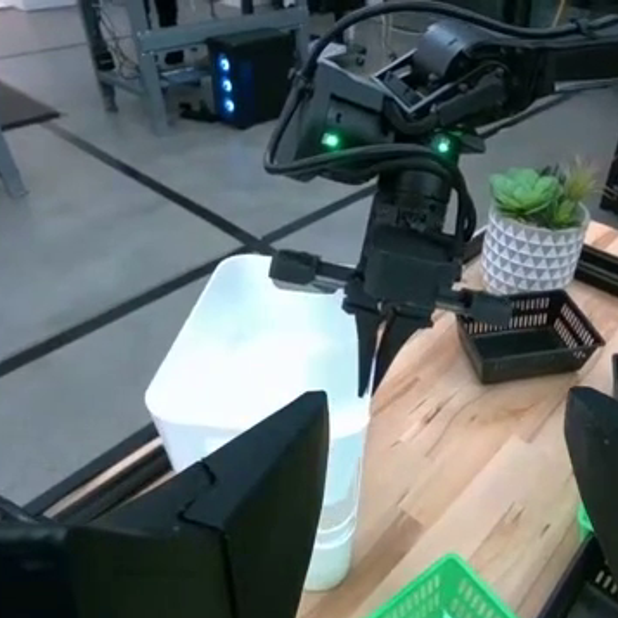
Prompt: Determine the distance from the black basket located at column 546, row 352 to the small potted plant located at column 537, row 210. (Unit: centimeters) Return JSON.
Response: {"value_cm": 19.3}

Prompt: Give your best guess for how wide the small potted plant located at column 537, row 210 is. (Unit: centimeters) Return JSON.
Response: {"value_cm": 12.5}

